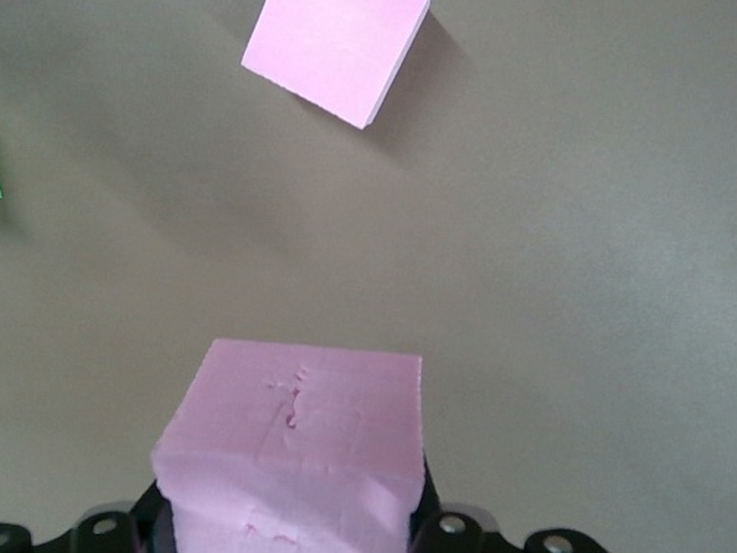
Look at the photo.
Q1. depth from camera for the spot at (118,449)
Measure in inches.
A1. 15.3 in

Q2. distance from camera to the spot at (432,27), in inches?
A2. 11.2 in

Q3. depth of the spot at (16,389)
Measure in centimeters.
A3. 37.9 cm

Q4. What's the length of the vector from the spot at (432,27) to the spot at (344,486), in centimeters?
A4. 23.8 cm

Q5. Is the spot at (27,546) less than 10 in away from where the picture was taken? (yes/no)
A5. yes

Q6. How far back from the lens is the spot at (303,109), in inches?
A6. 11.9 in

